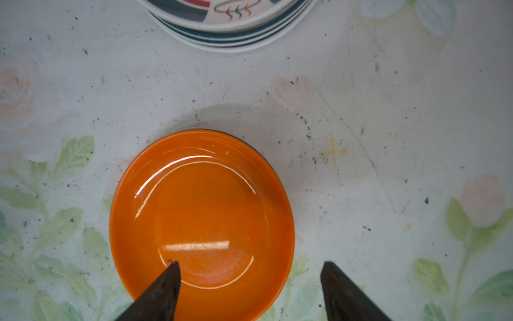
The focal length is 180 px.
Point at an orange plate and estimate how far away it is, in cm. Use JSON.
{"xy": [202, 211], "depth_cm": 16.7}
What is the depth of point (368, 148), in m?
0.167
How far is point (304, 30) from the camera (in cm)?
16.5
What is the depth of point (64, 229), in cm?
18.6
